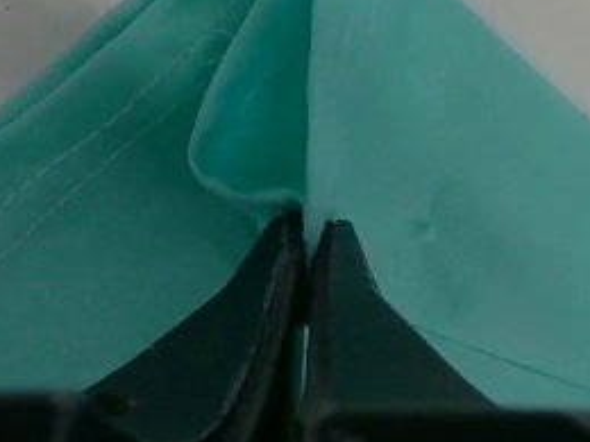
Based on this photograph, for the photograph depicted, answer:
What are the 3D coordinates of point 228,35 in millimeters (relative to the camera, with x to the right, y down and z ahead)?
(-11, -32, 152)

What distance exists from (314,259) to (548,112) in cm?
7.8

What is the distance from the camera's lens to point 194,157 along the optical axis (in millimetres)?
156

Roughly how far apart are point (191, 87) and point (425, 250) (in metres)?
0.058

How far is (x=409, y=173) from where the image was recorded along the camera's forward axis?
172 mm

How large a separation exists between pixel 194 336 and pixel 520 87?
0.106 m

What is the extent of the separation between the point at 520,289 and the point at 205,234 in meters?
0.070

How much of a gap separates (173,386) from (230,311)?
22 mm

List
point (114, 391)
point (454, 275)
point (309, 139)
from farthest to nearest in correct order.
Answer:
point (454, 275), point (309, 139), point (114, 391)

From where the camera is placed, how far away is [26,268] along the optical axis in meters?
0.153

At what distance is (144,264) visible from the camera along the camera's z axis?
15.9cm

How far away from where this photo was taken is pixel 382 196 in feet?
0.561

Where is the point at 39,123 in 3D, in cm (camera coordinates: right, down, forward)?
(-4.2, -1.6, 14.8)

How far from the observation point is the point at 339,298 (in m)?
0.106

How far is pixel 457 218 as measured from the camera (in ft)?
0.583

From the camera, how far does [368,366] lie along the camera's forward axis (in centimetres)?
8.6

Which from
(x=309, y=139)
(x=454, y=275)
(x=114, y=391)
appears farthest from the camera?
(x=454, y=275)

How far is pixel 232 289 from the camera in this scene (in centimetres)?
11.0

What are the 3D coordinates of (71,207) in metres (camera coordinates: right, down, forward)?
(-0.037, -0.003, 0.153)

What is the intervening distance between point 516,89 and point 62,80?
0.287 ft

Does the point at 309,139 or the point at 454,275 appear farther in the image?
the point at 454,275
